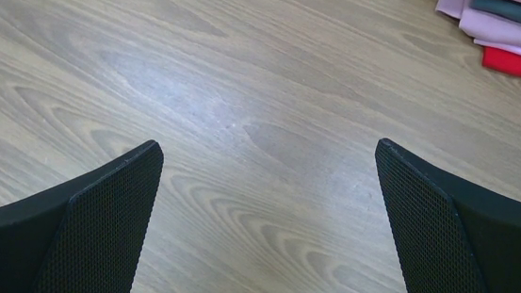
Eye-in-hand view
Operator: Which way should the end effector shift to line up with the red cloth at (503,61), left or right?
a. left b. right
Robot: b. right
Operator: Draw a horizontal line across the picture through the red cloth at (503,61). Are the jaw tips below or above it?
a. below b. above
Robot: a. below
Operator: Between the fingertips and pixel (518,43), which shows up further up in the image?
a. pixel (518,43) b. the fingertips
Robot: a. pixel (518,43)
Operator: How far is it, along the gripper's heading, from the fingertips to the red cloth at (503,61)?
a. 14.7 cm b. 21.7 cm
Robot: a. 14.7 cm
